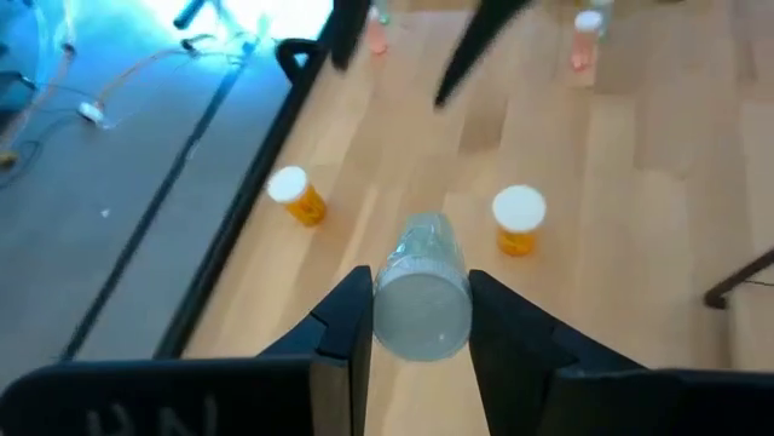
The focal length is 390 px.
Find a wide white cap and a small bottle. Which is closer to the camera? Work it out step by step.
Wide white cap: at (520, 201), depth ≈ 34.5 cm
Small bottle: at (589, 17), depth ≈ 43.7 cm
Comparison: 34.5 < 43.7
Closer: wide white cap
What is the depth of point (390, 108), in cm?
52.9
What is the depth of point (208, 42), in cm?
241.2
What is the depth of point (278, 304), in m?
0.433
